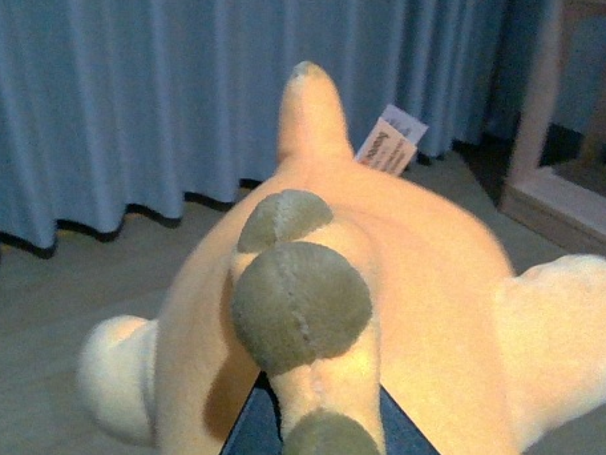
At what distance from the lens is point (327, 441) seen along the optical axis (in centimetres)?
6.4

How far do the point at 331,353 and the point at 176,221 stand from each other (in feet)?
3.649

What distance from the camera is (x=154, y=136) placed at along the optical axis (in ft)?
3.255

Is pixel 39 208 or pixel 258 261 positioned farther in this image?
pixel 39 208

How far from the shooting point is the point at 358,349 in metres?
0.075

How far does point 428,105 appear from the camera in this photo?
4.050 feet

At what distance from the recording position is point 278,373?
7.4 centimetres

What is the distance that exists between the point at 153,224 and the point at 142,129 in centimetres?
22.5

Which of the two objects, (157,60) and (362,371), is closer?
(362,371)

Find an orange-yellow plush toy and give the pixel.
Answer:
(421, 290)

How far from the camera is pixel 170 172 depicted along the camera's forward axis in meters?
1.028

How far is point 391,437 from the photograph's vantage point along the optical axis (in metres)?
0.072

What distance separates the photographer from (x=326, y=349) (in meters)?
0.073

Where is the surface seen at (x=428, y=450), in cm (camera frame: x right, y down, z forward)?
(1.6, 2.9, 7.1)

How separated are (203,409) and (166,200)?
0.978 m

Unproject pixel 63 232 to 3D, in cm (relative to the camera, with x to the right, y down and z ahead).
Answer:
(-51.6, 1.0, 110.0)
